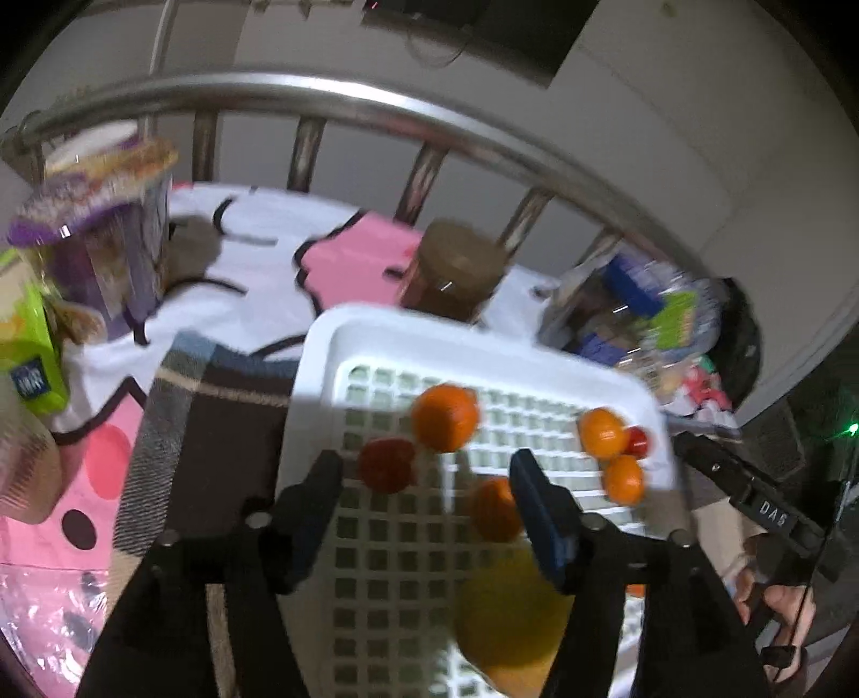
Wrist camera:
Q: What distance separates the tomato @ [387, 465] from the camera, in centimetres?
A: roughly 14.7 centimetres
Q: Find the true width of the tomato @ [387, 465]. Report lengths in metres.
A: roughly 0.027 metres
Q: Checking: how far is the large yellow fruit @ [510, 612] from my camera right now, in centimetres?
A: roughly 9.2 centimetres
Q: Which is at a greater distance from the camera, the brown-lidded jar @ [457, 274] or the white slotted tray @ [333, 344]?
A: the brown-lidded jar
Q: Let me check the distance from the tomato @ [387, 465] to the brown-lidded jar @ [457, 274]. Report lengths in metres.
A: roughly 0.140 metres
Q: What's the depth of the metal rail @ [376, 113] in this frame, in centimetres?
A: roughly 26.2 centimetres
